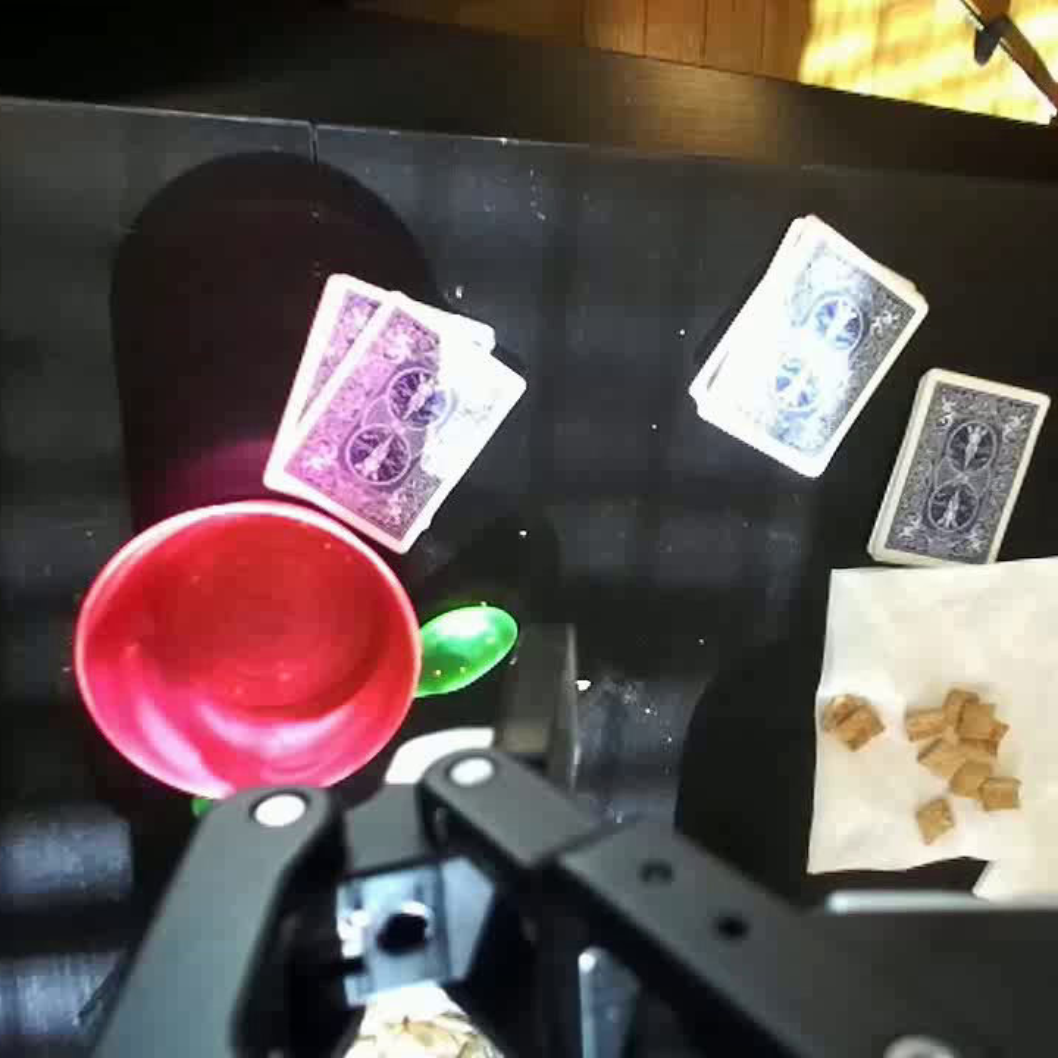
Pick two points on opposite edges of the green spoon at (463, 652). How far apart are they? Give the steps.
Actual size ≈ 3.3 cm
Opposite edges: (453, 610), (471, 682)
Apparent size = sqrt((471 - 453)^2 + (682 - 610)^2) = 74 px
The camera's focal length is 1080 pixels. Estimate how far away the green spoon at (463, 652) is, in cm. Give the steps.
Distance = focal length * actual size / apparent size = 1080 * 3.3 / 74 = 48.2 cm
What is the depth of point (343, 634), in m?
0.454
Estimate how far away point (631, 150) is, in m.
0.425
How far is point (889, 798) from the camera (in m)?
0.540
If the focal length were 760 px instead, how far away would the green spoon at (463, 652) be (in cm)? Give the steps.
Distance = focal length * actual size / apparent size = 760 * 3.3 / 74 = 33.9 cm
